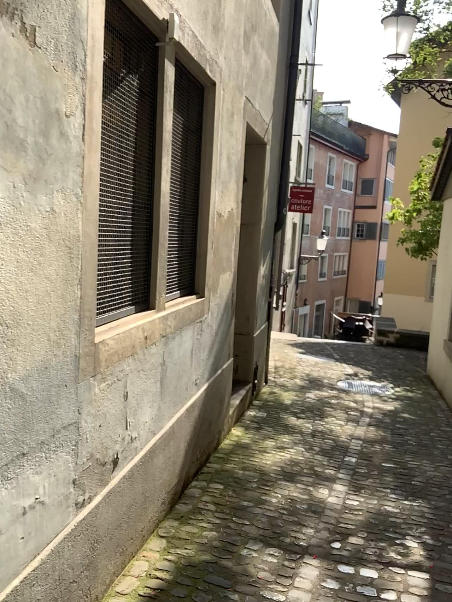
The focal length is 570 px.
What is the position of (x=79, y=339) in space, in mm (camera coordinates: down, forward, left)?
(130, 1904, 493)

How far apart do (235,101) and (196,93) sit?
28.9 inches

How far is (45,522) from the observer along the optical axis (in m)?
1.76

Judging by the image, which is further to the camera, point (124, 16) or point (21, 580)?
point (124, 16)

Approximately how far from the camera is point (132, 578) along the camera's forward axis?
7.81ft

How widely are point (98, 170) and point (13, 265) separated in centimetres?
62

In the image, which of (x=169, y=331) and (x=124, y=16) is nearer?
(x=124, y=16)

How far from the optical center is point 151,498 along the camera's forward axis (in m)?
2.79

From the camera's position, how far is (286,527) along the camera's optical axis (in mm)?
3004

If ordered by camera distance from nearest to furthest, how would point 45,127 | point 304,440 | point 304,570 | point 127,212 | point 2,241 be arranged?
1. point 2,241
2. point 45,127
3. point 127,212
4. point 304,570
5. point 304,440

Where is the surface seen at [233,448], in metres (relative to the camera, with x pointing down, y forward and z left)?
(1.10, 4.24, -0.05)

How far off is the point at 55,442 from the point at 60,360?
0.26 metres

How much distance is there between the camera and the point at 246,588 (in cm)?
239

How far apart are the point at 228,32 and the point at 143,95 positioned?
1459 mm

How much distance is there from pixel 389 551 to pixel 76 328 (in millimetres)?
1966

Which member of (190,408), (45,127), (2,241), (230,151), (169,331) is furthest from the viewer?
(230,151)

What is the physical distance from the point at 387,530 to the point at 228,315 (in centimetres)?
210

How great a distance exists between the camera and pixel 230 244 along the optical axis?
431 cm

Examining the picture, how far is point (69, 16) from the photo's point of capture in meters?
1.65

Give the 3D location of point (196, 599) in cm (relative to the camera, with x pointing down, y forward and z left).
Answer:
(120, 228, 12)

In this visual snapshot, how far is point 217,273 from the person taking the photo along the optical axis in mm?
3913

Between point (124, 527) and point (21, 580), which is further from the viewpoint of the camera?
point (124, 527)

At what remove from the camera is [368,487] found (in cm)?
365
